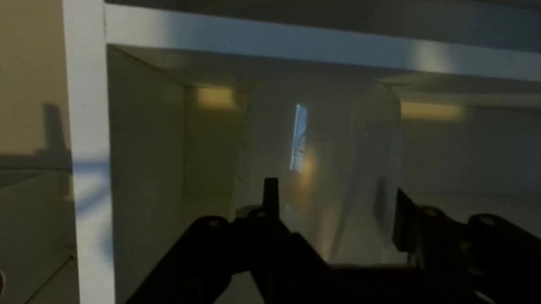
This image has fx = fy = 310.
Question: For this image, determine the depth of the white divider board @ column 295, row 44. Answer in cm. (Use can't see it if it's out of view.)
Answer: ~11.9 centimetres

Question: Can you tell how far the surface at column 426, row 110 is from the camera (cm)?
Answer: ~52.7 centimetres

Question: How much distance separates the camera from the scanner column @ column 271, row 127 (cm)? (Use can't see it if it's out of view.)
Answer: can't see it

